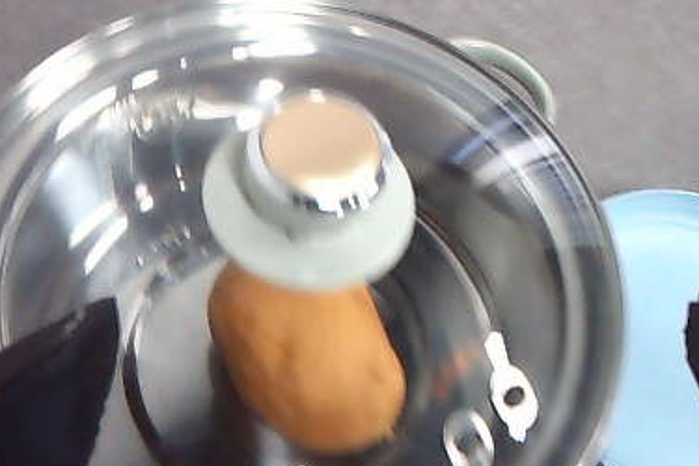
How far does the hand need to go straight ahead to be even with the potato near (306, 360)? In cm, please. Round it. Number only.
15

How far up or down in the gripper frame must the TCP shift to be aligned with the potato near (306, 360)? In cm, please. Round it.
down 11

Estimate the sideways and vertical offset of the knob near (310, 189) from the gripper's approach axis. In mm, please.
left 30, down 30

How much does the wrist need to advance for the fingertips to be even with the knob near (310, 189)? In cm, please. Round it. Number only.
12

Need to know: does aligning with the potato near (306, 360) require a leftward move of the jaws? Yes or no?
yes

